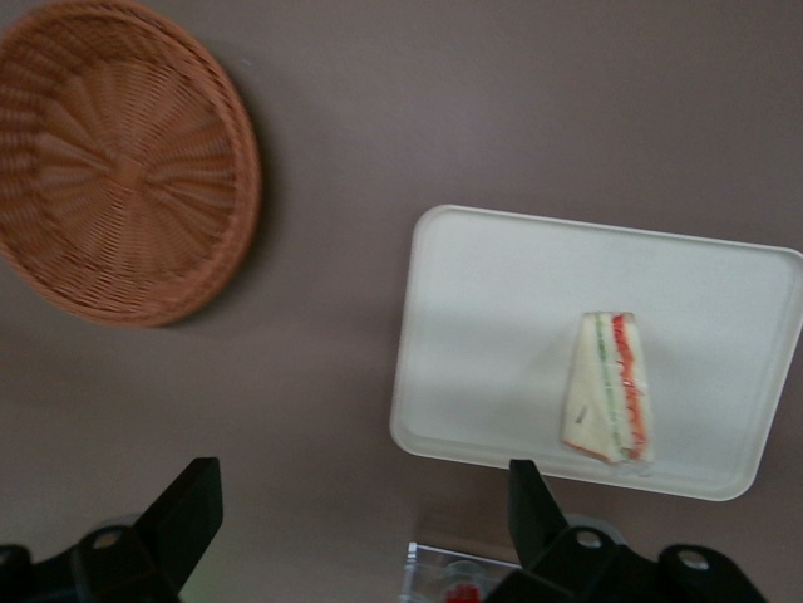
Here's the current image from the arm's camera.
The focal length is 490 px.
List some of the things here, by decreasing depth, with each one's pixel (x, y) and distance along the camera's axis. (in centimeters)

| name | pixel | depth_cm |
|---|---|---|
| clear plastic container | [432, 574] | 55.9 |
| brown wicker basket | [131, 184] | 49.3 |
| white plastic tray | [496, 300] | 49.1 |
| sandwich | [607, 416] | 45.3 |

